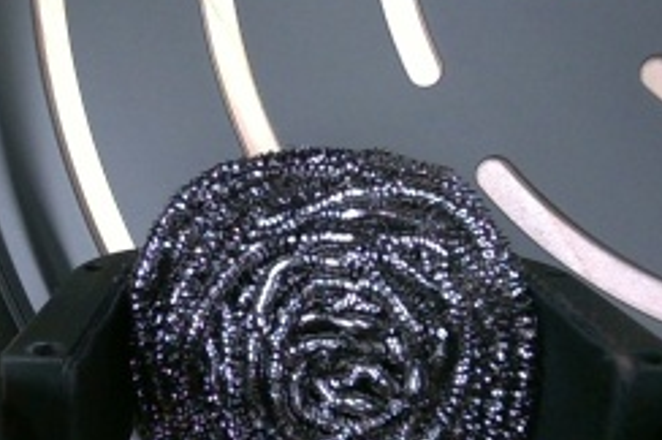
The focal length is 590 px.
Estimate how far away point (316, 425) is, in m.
0.07
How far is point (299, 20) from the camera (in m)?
0.14
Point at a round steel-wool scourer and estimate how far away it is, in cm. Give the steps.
Pixel: (335, 330)
Opposite edges: (137, 354), (533, 354)
Span in the image = 533 - 137 = 396 px
Real span ≈ 4.6 cm
Depth = focal length * real span / span in the image = 590 * 4.6 / 396 = 6.9 cm
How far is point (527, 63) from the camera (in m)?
0.13
